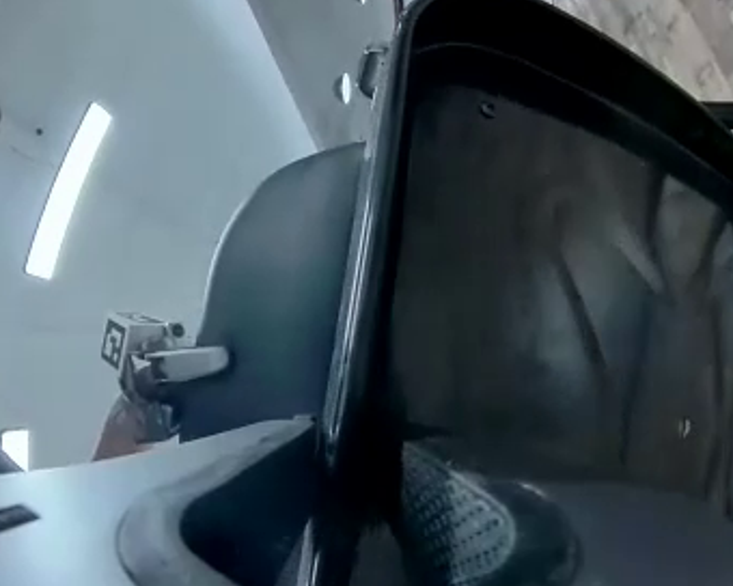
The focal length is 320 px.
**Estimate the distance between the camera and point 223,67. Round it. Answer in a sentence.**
It's 2.6 m away.

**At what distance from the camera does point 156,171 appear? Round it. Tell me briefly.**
Close to 2.9 m.

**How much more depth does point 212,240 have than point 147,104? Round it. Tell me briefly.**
Around 1.6 m, I think.

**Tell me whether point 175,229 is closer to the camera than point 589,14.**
Nope

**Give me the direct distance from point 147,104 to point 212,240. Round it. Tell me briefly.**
2.0 m or so.

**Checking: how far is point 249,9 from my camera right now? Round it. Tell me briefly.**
1.9 m from the camera.

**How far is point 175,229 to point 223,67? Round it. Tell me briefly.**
About 1.9 m.

